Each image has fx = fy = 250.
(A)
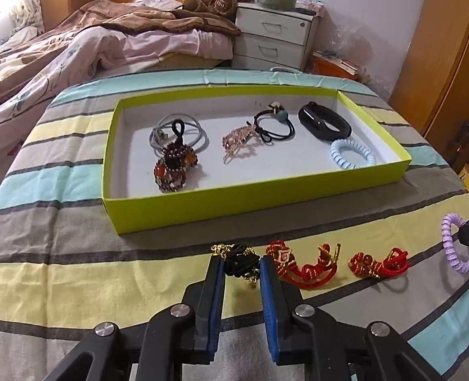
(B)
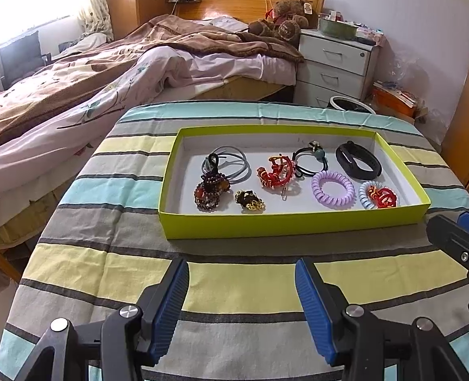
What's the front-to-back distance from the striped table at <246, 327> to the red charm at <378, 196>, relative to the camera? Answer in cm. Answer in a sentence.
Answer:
The red charm at <378, 196> is farther from the camera than the striped table at <246, 327> by 7.9 cm.
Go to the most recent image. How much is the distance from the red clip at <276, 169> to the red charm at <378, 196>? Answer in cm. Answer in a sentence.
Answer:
From the red clip at <276, 169> to the red charm at <378, 196> it is 11.8 cm.
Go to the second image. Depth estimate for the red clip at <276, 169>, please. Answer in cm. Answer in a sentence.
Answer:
The range from the camera to the red clip at <276, 169> is 26.6 cm.
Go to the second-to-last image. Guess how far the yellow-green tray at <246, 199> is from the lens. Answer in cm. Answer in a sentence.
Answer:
The yellow-green tray at <246, 199> is at a depth of 16.8 cm.
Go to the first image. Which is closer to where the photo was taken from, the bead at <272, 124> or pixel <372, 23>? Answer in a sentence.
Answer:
Of the bead at <272, 124> and pixel <372, 23>, the shallower in depth is the bead at <272, 124>.
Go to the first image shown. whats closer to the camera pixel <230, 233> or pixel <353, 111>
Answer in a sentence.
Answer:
Of pixel <230, 233> and pixel <353, 111>, the camera is closer to pixel <230, 233>.
